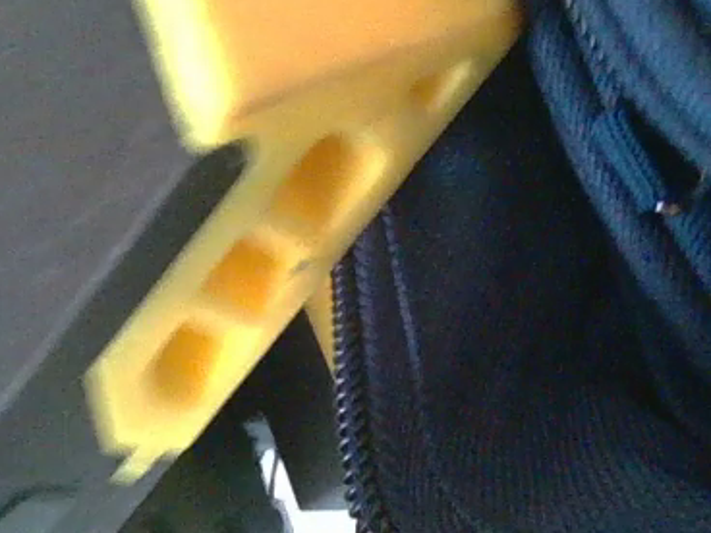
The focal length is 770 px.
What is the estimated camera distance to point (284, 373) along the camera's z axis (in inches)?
5.82

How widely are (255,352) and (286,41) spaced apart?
31 millimetres

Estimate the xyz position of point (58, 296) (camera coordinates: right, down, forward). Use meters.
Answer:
(-0.023, 0.002, 0.060)

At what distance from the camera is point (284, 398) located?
14.7 cm

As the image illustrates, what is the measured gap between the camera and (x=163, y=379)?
0.247 feet

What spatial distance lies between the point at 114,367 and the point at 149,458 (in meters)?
0.015

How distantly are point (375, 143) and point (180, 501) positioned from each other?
71mm

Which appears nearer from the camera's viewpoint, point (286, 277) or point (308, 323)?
point (286, 277)

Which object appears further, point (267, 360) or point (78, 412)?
point (267, 360)

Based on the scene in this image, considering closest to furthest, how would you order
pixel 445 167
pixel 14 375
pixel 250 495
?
pixel 14 375 < pixel 445 167 < pixel 250 495

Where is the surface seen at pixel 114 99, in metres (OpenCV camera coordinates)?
(-0.019, -0.013, 0.063)

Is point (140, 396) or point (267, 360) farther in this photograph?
point (267, 360)

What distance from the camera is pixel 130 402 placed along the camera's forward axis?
7.0 centimetres

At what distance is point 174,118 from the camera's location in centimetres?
5.9

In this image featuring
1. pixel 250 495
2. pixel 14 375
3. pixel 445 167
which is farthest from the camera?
pixel 250 495

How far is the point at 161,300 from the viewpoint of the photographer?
6.5 centimetres

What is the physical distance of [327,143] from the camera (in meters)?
0.074

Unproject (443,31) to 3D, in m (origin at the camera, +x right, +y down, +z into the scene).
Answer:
(0.008, -0.021, 0.070)

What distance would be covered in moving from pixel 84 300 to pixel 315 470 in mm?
90

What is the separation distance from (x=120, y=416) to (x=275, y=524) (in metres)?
0.072

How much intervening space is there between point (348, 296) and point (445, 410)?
0.054 feet

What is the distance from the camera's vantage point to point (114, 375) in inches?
2.62

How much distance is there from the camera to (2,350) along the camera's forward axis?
0.202 ft
